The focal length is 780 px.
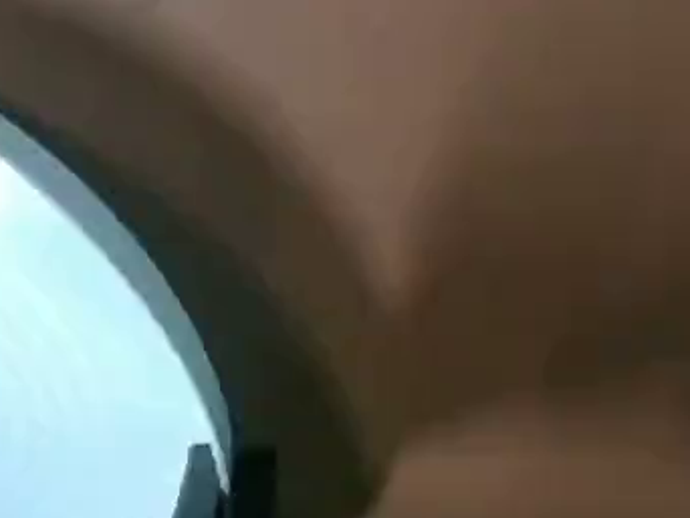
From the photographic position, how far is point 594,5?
111 mm

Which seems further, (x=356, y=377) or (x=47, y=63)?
(x=356, y=377)

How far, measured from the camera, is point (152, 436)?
160mm

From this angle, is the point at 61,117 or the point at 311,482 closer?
the point at 61,117

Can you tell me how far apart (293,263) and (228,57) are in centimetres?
4.0

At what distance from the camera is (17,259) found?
0.144 metres

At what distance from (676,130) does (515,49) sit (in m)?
0.027

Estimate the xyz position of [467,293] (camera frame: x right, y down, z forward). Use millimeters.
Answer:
(21, 6, 142)

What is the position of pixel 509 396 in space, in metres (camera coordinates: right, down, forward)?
(0.031, 0.026, 0.154)

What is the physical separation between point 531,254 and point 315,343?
0.148ft

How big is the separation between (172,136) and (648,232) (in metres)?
0.080

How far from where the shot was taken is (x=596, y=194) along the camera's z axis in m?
0.127

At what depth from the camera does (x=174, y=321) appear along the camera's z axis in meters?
0.135

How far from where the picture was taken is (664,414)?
0.493ft

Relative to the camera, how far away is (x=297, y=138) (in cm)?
12.9

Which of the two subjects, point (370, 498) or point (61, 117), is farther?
point (370, 498)

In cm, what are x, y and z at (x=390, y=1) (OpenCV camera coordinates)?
(0.7, -3.8, 11.4)

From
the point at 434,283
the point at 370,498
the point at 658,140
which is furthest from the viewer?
the point at 370,498

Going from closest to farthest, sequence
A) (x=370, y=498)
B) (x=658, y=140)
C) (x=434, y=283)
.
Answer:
(x=658, y=140) < (x=434, y=283) < (x=370, y=498)

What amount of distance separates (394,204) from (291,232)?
0.020 metres

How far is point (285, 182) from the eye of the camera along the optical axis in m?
0.134

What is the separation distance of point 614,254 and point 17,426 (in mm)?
128

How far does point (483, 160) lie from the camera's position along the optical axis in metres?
0.127
